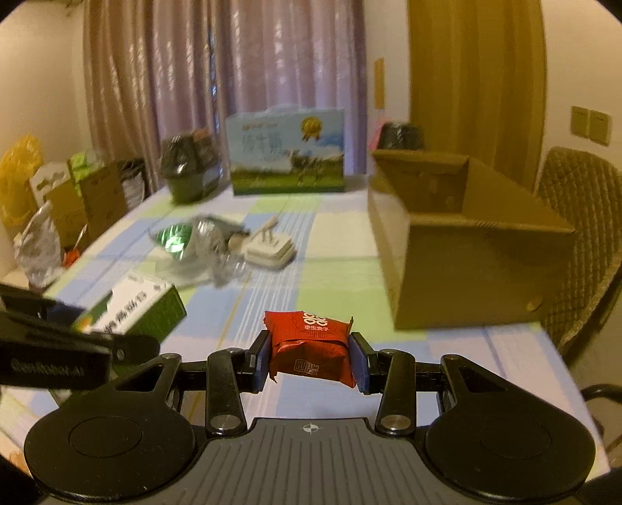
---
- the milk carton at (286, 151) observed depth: 61.4cm
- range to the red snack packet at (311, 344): 12.6cm
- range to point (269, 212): 59.5cm
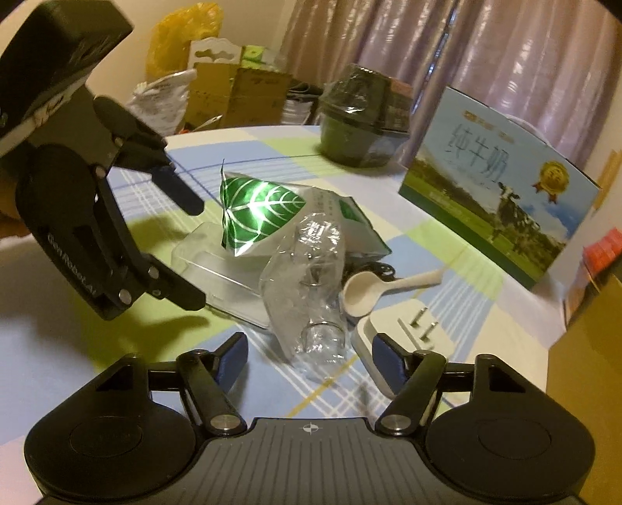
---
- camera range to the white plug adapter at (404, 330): 18.8cm
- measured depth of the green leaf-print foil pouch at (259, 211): 19.7cm
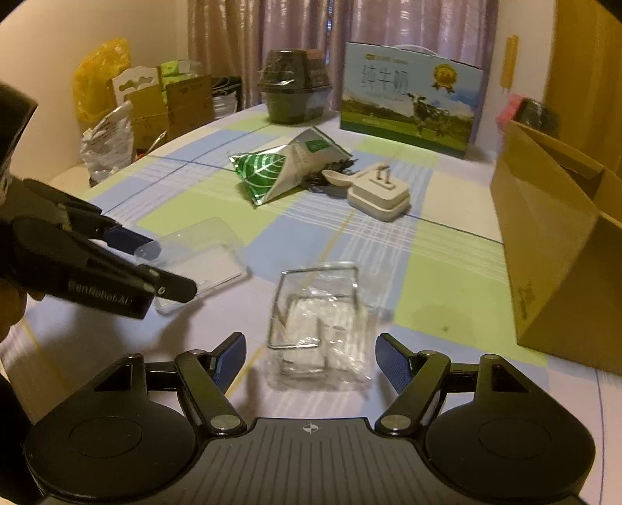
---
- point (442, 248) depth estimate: 28.3cm
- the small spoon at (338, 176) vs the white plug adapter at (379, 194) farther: the small spoon
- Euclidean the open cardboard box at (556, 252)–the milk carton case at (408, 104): 43.9cm
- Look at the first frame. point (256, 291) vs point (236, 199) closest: point (256, 291)
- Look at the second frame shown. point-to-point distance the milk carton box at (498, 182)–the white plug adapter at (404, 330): 29.4cm
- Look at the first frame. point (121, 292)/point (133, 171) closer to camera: point (121, 292)
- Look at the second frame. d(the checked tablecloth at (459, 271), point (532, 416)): 30.4cm
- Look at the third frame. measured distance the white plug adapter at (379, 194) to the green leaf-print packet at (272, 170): 12.8cm
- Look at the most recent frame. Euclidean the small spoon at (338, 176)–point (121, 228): 26.7cm
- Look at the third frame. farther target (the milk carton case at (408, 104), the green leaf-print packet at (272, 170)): the milk carton case
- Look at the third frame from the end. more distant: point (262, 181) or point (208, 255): point (262, 181)
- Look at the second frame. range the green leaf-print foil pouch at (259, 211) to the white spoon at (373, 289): 11.2cm
